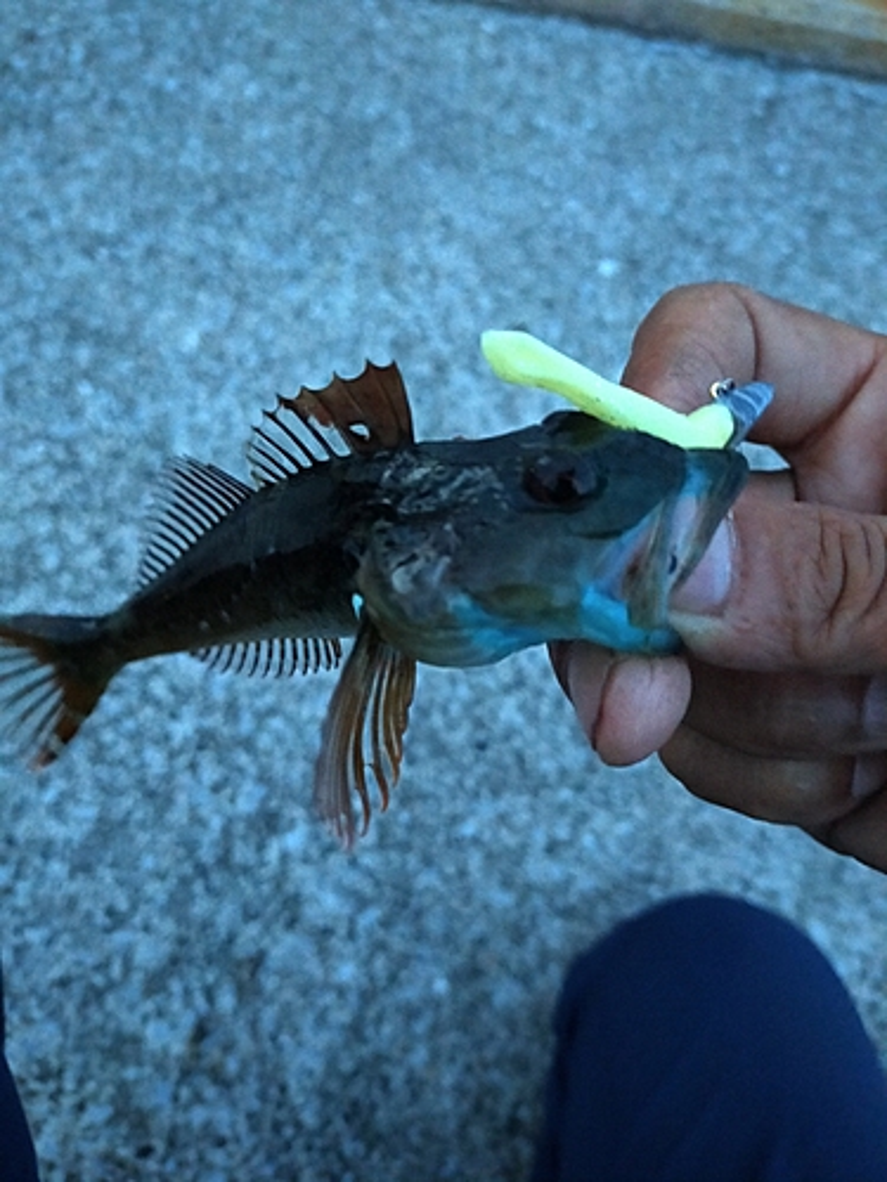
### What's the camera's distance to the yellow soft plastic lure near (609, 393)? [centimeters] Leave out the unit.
26.4

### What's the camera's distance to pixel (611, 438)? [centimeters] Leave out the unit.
25.8

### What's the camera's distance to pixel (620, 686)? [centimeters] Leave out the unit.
29.1

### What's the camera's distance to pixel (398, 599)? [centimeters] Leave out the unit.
25.4

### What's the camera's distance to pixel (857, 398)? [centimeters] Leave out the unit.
36.9

